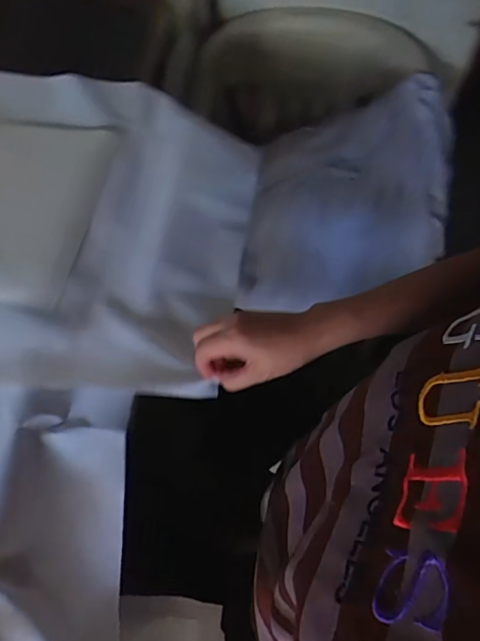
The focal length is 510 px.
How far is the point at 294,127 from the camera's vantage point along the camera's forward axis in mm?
1283

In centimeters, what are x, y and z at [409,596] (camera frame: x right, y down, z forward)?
(7.9, 12.9, 24.0)

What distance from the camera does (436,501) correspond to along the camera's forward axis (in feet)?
0.84

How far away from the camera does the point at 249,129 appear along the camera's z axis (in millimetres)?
1253

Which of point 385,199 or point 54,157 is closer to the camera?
point 54,157

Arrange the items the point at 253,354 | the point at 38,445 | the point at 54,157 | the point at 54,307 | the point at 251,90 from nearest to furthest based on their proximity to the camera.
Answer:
the point at 253,354 < the point at 38,445 < the point at 54,307 < the point at 54,157 < the point at 251,90

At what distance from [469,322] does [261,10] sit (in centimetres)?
108.8

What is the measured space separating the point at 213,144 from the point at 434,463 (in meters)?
0.61

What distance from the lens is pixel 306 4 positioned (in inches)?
45.14

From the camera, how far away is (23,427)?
1.765ft

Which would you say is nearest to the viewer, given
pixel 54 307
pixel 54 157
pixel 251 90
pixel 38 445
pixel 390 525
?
pixel 390 525

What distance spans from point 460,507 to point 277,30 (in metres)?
1.15

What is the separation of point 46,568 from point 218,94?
105.8 cm

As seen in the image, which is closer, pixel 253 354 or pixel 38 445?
pixel 253 354

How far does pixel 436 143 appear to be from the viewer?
3.566 feet

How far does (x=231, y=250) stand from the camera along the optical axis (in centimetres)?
70.2

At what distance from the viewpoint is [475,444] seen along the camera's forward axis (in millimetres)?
247

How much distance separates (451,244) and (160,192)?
65.6 centimetres

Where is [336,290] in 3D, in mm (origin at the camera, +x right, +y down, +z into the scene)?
(211, -66, 1125)

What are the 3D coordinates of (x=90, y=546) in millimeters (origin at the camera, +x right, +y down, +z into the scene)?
(-157, 237, 537)

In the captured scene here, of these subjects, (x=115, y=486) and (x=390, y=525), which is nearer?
(x=390, y=525)

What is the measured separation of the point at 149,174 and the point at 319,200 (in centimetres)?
47.1

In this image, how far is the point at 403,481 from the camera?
28.2 cm
